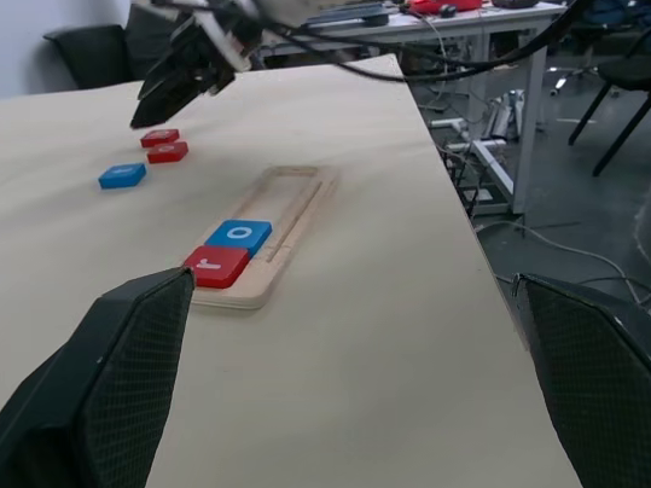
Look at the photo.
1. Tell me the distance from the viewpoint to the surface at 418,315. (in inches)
8.2in
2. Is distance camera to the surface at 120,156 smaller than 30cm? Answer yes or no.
no
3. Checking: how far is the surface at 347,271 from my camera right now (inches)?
9.6in
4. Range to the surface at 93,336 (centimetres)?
6.7cm
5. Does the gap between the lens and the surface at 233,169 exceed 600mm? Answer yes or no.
no
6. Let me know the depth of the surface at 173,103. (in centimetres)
42.8cm
